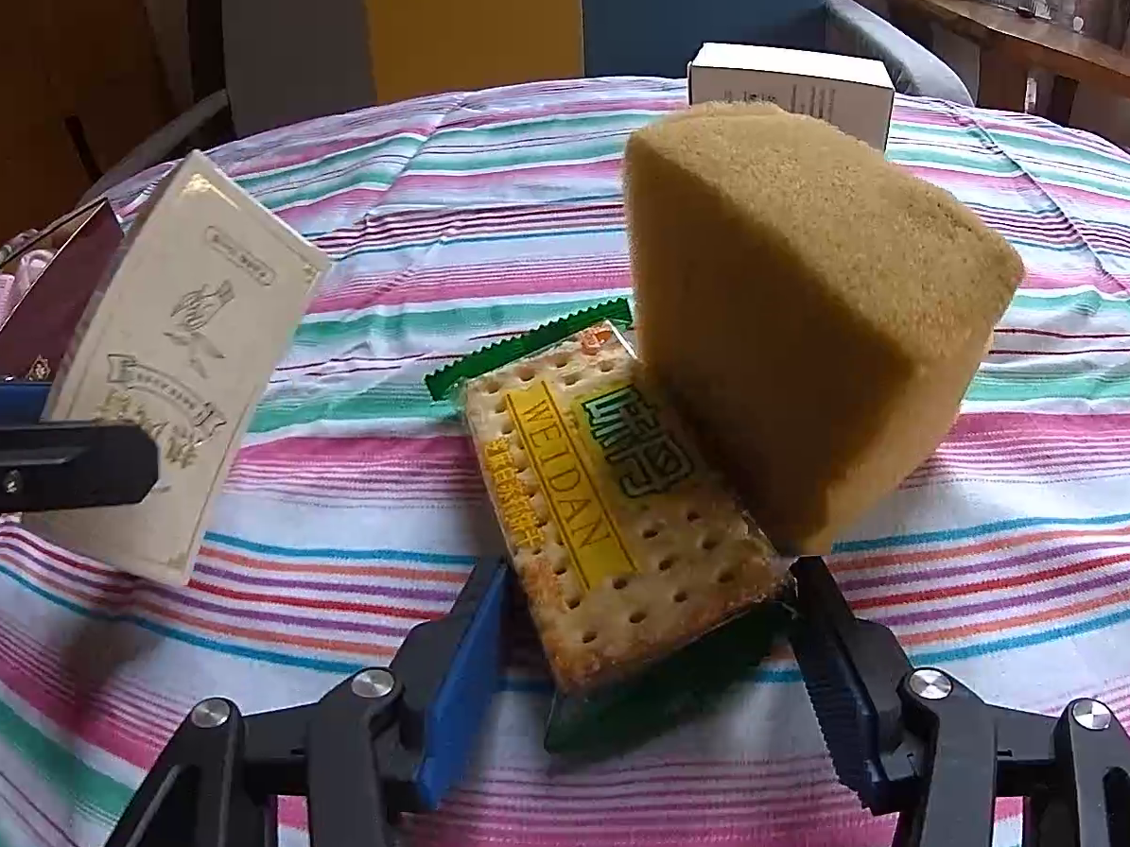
Panning which way, left or right, would carry the yellow sponge wedge out of view before it ever reaches the centre? Left
If you removed whichever of the cracker pack or the yellow sponge wedge is further left in the image, which would remain? The yellow sponge wedge
